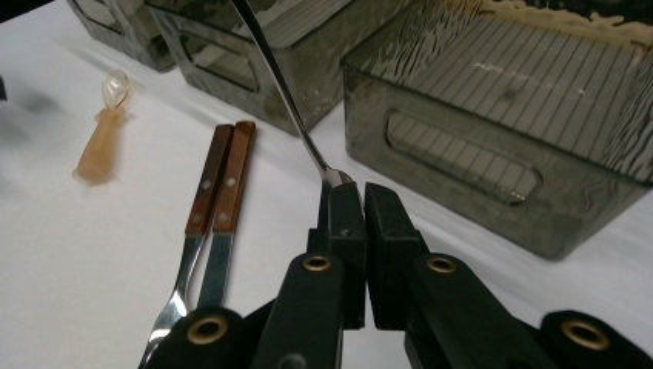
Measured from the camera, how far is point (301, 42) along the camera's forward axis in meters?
0.21

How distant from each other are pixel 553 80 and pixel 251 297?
0.29 metres

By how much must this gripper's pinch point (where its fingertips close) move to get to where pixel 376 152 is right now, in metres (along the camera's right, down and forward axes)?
(0.024, -0.027, 0.108)

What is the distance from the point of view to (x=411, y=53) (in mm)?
261

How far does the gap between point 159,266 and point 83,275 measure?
0.05 meters

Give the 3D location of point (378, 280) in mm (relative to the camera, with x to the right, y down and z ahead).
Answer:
(12, 22, 77)

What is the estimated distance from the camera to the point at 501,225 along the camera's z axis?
0.19 metres

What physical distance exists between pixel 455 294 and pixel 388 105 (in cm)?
13.8

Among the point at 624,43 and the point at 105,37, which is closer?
the point at 624,43

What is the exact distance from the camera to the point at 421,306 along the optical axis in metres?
0.07

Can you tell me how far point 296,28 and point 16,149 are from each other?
285 mm

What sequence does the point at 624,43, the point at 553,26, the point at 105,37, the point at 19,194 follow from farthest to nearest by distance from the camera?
the point at 105,37 > the point at 553,26 > the point at 624,43 > the point at 19,194

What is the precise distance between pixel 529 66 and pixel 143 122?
13.42 inches

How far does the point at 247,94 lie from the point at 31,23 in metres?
0.40

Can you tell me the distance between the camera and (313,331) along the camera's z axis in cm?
5.2

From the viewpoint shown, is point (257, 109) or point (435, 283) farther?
point (257, 109)

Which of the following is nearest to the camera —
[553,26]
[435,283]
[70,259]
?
[435,283]

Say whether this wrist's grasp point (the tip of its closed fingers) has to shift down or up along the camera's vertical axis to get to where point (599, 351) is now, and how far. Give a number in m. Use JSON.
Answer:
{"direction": "down", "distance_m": 0.019}

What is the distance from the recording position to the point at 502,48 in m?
0.31

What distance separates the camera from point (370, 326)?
0.18 meters

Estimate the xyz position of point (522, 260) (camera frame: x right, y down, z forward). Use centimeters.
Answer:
(11.3, 4.4, 19.1)

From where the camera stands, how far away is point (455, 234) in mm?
204

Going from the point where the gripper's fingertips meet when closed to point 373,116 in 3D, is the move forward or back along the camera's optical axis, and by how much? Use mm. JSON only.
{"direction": "forward", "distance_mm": 84}

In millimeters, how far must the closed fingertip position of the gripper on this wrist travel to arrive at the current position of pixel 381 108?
92

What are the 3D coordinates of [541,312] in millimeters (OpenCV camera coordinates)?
(113, 67, 174)

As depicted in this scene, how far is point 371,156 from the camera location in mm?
225

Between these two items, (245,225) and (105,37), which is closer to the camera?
(245,225)
